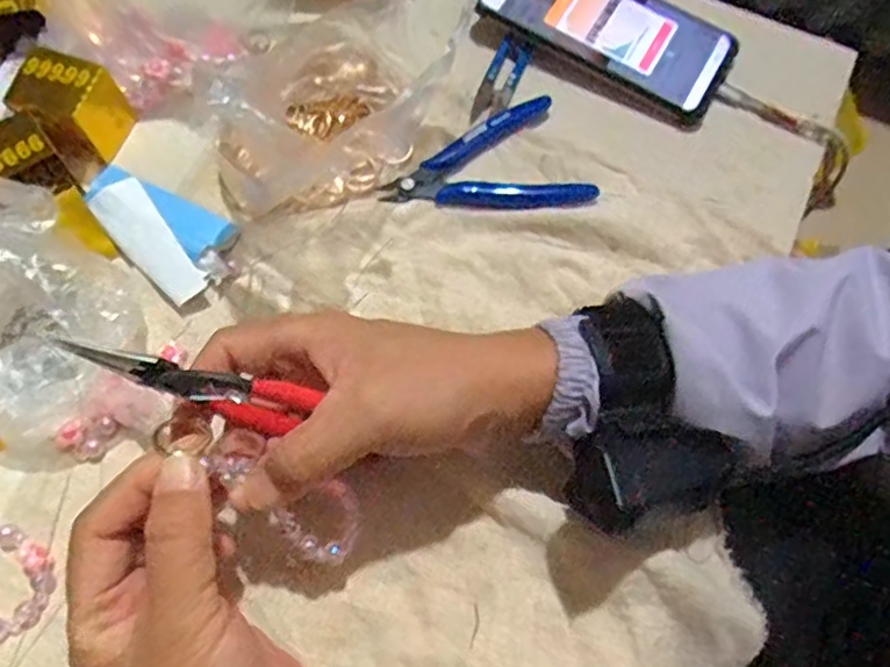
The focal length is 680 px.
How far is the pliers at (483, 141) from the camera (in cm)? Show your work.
Edges: (379, 199), (548, 109)
Actual size parallel to the image plane ≈ 11.2 cm
Size in pixels = √((548 − 379)² + (199 − 109)²) = 191 px
Depth = focal length × actual size ÷ size in pixels = 680 × 11.2 ÷ 191 = 39.9 cm
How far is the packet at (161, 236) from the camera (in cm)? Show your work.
Edges: (102, 170), (215, 279)
Actual size parallel to the image plane ≈ 8.7 cm
Size in pixels = √((215 − 102)² + (279 − 170)²) = 157 px
Depth = focal length × actual size ÷ size in pixels = 680 × 8.7 ÷ 157 = 37.7 cm
